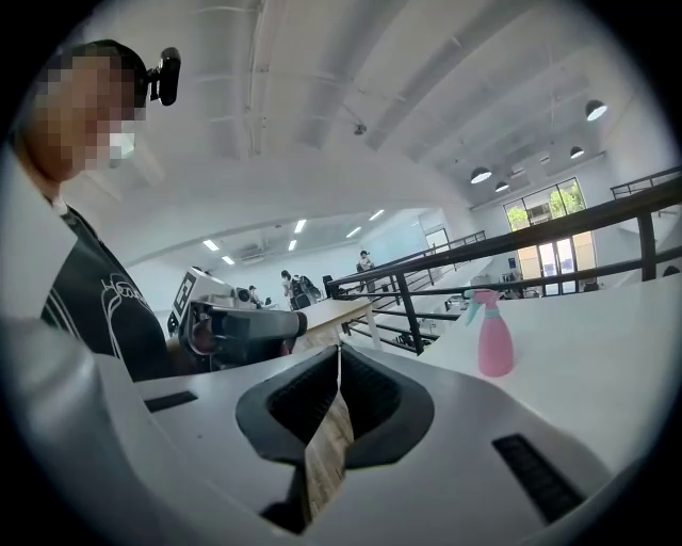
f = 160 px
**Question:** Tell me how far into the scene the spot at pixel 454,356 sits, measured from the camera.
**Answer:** Roughly 0.39 m.

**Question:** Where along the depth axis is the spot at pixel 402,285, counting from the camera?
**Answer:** Roughly 1.25 m.

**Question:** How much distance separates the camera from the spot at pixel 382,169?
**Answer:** Roughly 3.42 m.

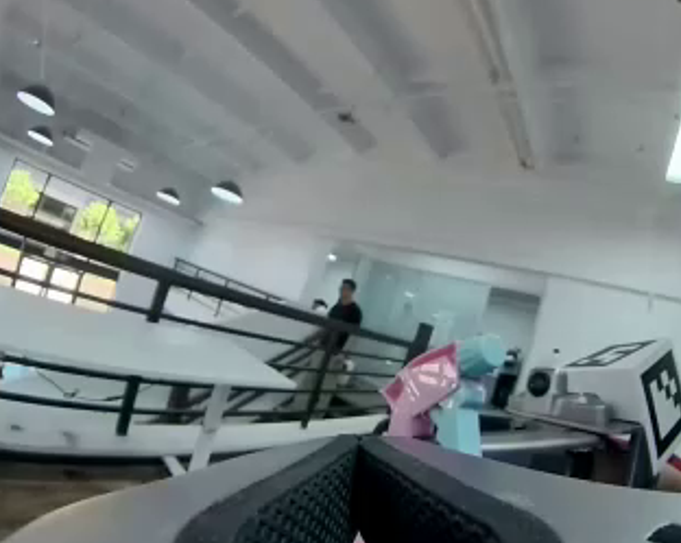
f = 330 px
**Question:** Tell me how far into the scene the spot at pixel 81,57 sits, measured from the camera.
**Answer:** Roughly 3.99 m.

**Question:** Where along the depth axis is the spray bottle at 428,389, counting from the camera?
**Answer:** Roughly 0.14 m.

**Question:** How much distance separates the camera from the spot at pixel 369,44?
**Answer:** Roughly 3.03 m.

